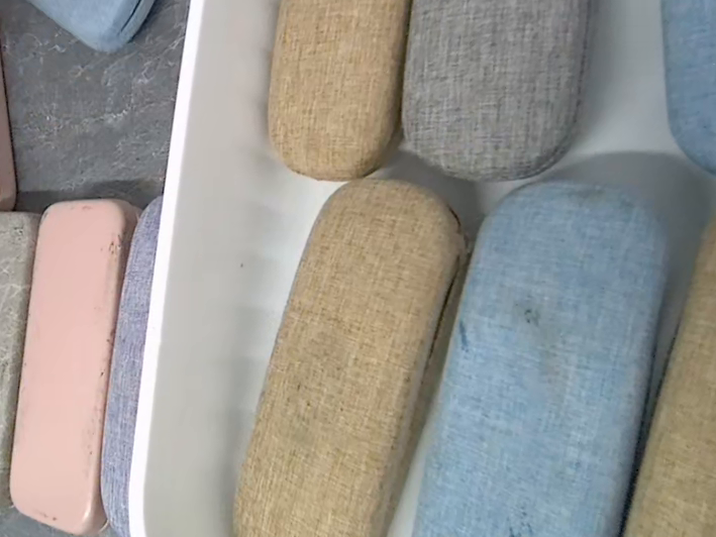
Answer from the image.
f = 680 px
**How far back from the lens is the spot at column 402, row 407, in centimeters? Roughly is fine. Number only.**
26

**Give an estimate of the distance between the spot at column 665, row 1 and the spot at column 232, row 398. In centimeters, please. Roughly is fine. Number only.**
21

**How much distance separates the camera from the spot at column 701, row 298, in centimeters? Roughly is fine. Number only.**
23

